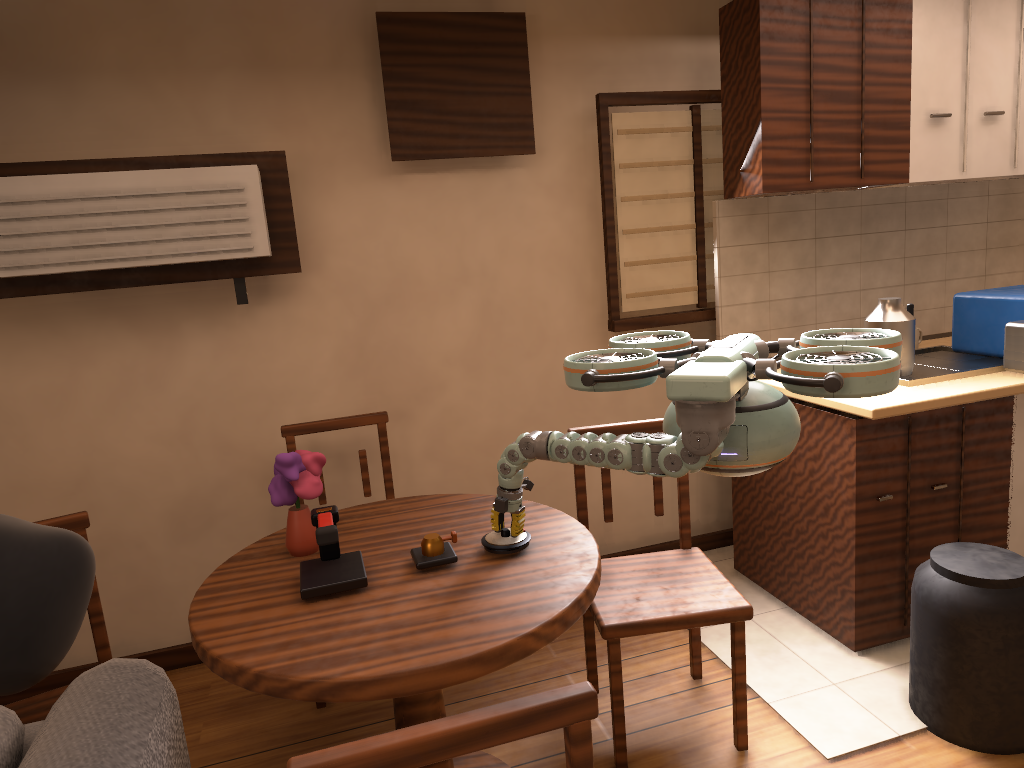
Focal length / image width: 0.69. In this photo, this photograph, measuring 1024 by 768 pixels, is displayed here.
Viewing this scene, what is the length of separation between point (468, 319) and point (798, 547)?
1.65 meters

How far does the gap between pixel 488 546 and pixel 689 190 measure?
2.03 meters

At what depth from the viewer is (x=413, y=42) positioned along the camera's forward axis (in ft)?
9.18

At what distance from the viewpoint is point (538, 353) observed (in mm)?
3271

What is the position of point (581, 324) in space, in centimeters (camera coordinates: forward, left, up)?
(330.8, -32.0, 27.4)

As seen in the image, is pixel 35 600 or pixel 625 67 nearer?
pixel 35 600

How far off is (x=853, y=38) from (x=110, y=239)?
9.277 feet

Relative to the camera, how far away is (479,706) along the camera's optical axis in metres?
2.54

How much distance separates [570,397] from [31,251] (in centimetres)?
215.1

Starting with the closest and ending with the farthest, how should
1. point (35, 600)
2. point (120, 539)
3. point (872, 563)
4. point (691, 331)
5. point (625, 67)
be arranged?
point (35, 600) < point (872, 563) < point (120, 539) < point (625, 67) < point (691, 331)

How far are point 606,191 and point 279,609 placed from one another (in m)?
2.16

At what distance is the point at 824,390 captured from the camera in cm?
149.9

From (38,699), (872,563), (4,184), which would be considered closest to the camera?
(38,699)

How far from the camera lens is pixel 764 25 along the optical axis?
2.68 m

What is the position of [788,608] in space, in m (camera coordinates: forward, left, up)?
(2.990, -1.149, -0.933)

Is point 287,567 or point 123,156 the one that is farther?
point 123,156

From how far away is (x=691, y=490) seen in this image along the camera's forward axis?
3.62 metres

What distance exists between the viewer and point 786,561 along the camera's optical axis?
116.56 inches

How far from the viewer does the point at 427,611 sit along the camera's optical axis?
1644 millimetres

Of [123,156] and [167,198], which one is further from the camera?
[123,156]

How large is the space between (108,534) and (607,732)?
206.6 cm

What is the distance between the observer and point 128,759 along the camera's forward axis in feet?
4.04

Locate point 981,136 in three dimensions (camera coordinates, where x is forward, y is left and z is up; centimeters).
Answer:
(304.4, -198.6, 104.7)
